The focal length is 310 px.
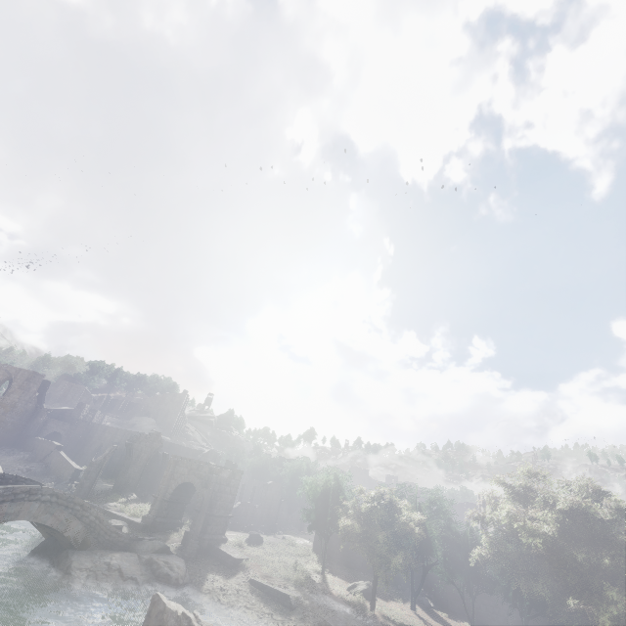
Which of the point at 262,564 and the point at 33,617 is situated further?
the point at 262,564

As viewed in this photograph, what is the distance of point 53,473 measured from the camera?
37.7 meters

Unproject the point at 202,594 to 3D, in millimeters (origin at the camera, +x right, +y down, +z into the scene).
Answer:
(-7284, 18615, 20719)

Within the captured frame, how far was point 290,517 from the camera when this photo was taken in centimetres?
5644

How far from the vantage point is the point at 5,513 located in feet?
52.6

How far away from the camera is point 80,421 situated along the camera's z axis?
5250cm

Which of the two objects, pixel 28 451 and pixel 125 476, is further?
pixel 28 451

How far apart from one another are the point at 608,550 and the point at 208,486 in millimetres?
29193

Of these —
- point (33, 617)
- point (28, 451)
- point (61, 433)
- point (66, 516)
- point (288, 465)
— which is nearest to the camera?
point (33, 617)

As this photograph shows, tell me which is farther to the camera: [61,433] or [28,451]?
[61,433]

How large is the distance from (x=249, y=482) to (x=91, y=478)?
40.1 metres

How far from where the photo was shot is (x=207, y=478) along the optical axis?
29156mm

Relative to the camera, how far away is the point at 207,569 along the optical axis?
23609 millimetres

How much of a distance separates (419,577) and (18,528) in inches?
1601

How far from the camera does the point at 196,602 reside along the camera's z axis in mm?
20078

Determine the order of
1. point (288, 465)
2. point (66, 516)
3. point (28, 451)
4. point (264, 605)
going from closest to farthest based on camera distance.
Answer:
point (66, 516)
point (264, 605)
point (28, 451)
point (288, 465)

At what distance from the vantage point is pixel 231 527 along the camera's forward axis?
3709 centimetres

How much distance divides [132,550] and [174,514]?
29.4 feet

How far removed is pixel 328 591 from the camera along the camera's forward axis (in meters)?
24.7

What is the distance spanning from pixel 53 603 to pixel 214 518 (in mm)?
12061

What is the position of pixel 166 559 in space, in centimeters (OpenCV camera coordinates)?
(-1007, 1700, 2155)

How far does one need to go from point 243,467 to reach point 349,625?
2220 inches

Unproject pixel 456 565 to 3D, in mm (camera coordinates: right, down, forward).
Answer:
(12504, 22063, 27312)
